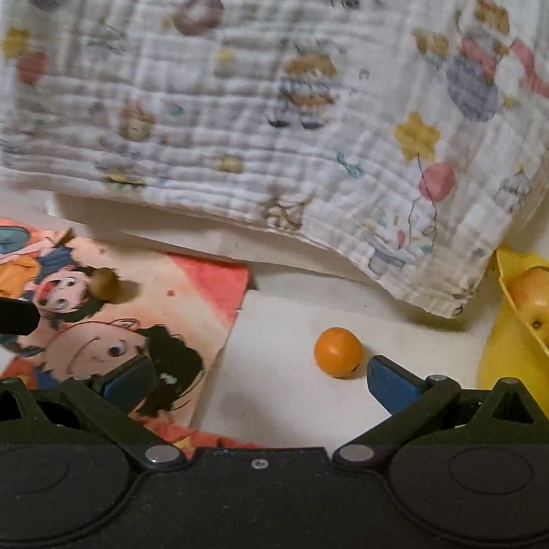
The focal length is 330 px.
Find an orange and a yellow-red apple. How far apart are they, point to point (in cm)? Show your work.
Orange: at (338, 352), depth ≈ 21.0 cm
Yellow-red apple: at (544, 303), depth ≈ 15.0 cm
Offset across the image ≈ 13.1 cm
Depth offset = 21.0 − 15.0 = 6.0 cm
Total distance = √(offset across the image² + depth offset²) = √(13.1² + 6.0²) = 14.4 cm
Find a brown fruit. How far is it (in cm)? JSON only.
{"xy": [105, 282], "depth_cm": 25.1}
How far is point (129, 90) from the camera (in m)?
0.196
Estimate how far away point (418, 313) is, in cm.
27.0
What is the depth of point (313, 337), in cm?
25.2
